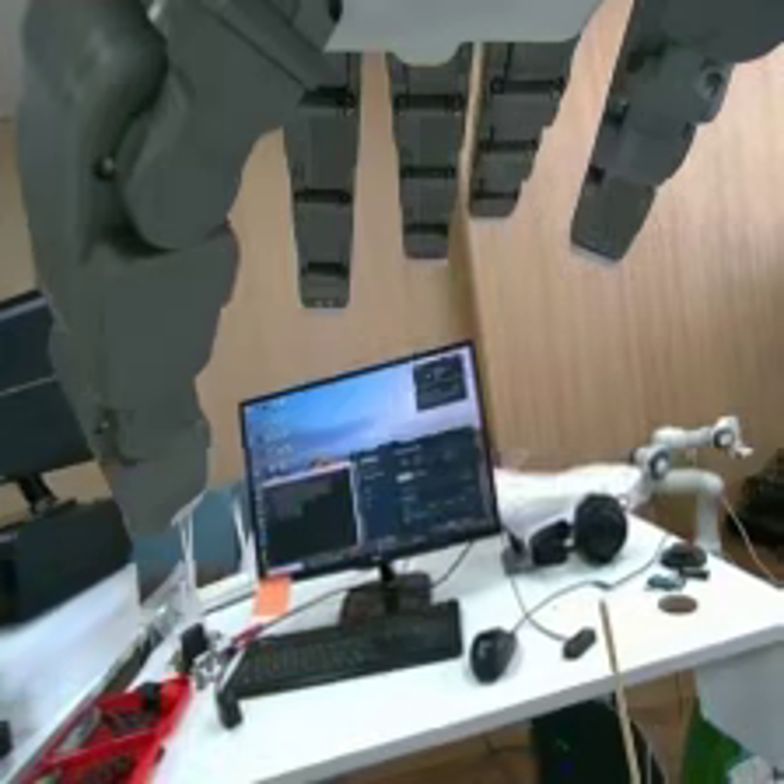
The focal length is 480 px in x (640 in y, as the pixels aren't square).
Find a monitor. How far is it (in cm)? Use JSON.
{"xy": [372, 467], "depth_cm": 104.0}
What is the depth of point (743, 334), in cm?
269.8
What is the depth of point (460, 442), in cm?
102.3
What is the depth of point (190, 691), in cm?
86.7
